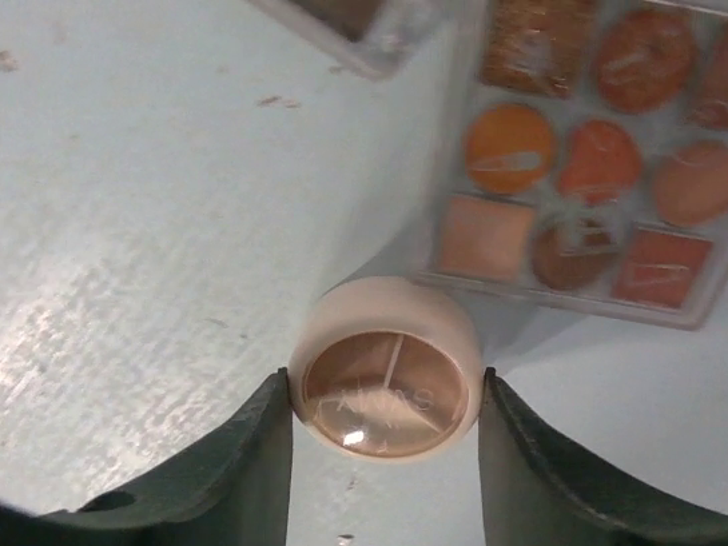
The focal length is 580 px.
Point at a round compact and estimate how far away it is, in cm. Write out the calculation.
Pixel: (384, 366)
Opposite edges: (289, 369), (482, 369)
Span in pixels = 482 − 289 = 193 px
Physical span ≈ 4.5 cm
Depth = focal length × physical span ÷ span in pixels = 580 × 4.5 ÷ 193 = 13.5 cm
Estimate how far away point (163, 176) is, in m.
0.132
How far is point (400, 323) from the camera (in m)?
0.129
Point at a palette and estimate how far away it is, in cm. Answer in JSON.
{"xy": [636, 106], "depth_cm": 11.4}
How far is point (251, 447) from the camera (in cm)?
9.6
